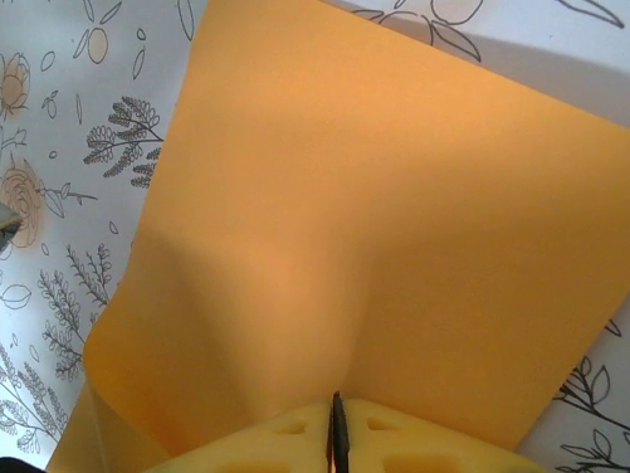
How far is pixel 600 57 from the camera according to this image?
0.216 feet

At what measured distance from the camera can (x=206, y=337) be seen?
0.114 metres

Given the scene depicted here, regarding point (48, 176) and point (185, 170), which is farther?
point (48, 176)

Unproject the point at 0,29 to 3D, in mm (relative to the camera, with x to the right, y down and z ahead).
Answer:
(-102, -67, 162)

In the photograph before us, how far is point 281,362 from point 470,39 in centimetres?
7.0

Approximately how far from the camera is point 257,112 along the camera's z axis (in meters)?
0.098

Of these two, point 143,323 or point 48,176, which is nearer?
point 143,323

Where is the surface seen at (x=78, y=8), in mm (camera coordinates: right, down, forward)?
(-65, -63, 136)

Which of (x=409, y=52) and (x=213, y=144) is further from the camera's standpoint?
(x=213, y=144)

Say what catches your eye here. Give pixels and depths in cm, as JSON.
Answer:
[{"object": "sheet", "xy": [429, 211], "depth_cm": 7.9}]

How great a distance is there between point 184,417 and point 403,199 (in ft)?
0.264

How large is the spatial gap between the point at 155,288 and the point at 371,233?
6.4cm

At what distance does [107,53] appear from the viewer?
0.130m

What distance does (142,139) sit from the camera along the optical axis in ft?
0.407

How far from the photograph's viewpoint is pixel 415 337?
8.3cm

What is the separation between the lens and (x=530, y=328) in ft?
0.238

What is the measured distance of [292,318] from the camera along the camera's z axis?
0.098 meters

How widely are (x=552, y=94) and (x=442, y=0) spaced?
0.078ft
